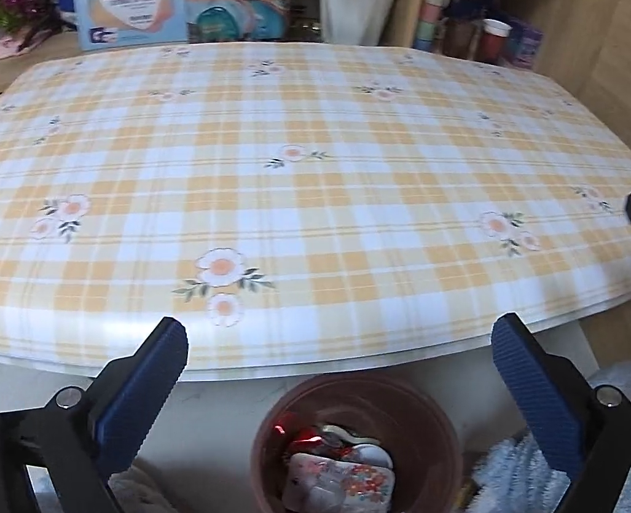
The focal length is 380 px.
What's the camera's distance to point (199, 432)?
(a) 80 in
(b) 45 in
(c) 14 in
(d) 25 in
(d)
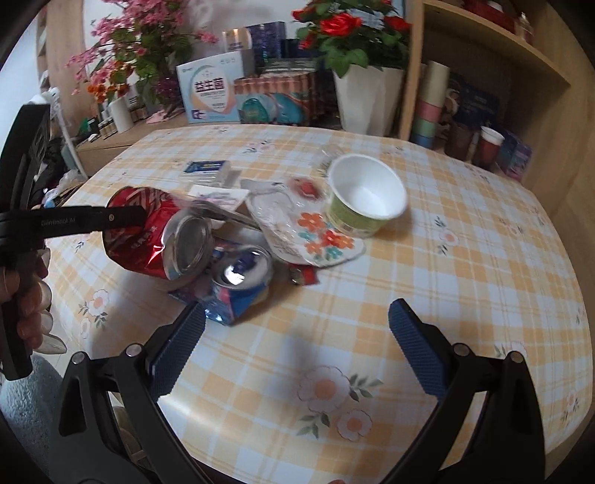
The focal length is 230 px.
What's the camera's distance to point (377, 233)?
(a) 15 in
(b) 10 in
(c) 4 in
(d) 7 in
(b)
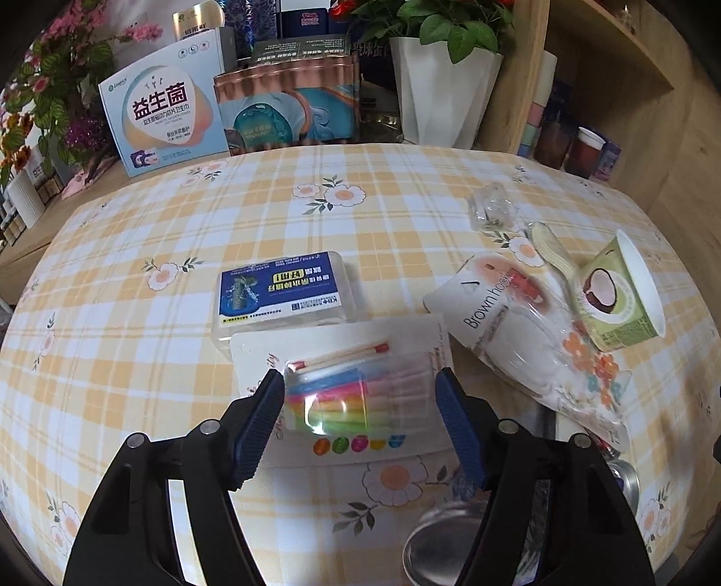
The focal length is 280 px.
What's the camera's distance to point (335, 509) (inches)?
4 in.
